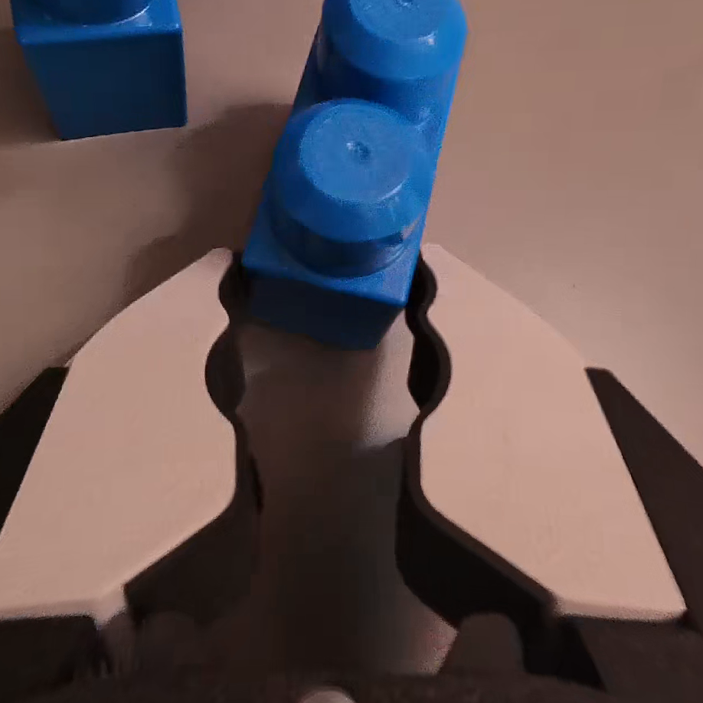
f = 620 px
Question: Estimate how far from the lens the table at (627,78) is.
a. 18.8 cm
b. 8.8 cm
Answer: a

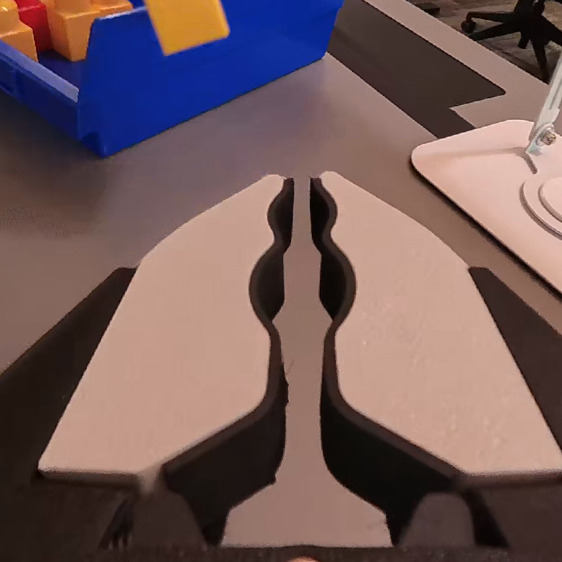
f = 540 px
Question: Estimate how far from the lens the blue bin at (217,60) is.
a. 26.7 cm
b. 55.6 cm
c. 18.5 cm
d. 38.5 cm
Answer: d

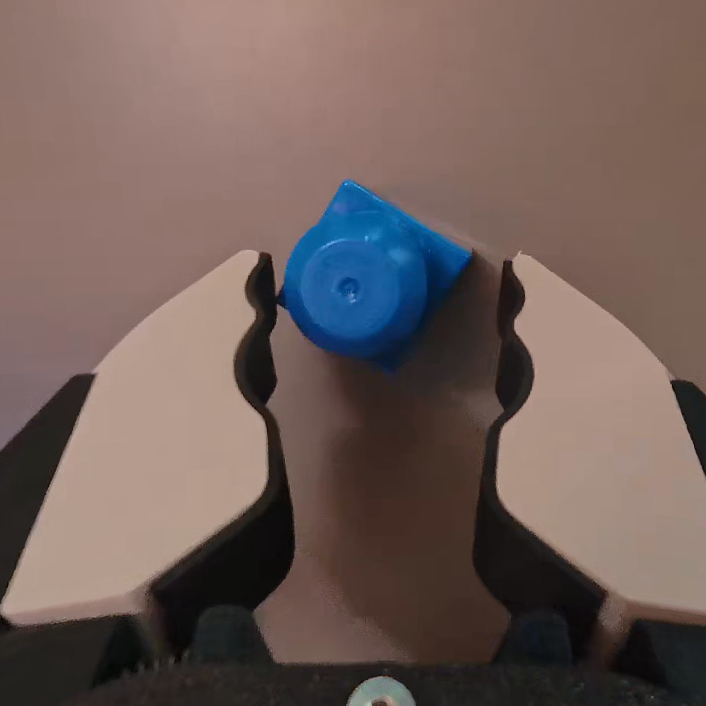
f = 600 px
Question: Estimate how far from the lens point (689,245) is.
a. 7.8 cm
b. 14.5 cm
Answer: b

